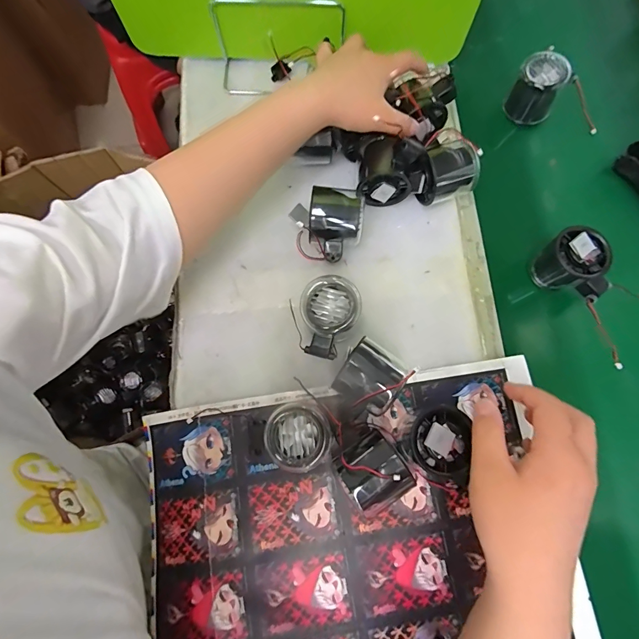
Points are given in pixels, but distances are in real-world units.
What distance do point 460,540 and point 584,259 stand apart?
0.982 ft

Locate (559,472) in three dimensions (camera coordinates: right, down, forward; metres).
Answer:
(0.145, 0.092, 0.222)

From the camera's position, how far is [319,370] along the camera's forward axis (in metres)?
0.377

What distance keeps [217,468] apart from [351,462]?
0.431 ft

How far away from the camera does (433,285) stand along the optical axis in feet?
1.319

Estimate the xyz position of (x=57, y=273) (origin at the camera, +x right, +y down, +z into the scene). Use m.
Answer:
(-0.173, -0.030, 0.243)

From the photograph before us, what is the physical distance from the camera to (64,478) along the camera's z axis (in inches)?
10.01

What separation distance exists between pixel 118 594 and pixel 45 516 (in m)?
0.079

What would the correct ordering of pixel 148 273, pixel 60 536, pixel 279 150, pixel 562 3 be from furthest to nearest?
pixel 562 3, pixel 279 150, pixel 148 273, pixel 60 536

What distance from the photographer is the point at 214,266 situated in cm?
40.8

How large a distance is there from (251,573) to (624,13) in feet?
2.949

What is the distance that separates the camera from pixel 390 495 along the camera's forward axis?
12.25 inches

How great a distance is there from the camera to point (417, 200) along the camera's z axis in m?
0.419

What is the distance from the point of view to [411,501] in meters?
0.347

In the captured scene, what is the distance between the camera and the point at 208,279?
1.325 feet

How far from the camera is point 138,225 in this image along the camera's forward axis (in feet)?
0.950

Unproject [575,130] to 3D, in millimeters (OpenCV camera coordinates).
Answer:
(326, -241, 469)

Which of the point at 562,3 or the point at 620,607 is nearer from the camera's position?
the point at 620,607

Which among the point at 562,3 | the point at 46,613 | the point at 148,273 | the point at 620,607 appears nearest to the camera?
the point at 46,613

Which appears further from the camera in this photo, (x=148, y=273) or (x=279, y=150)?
(x=279, y=150)

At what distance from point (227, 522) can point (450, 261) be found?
1.144 ft

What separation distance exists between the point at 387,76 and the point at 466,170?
0.416ft
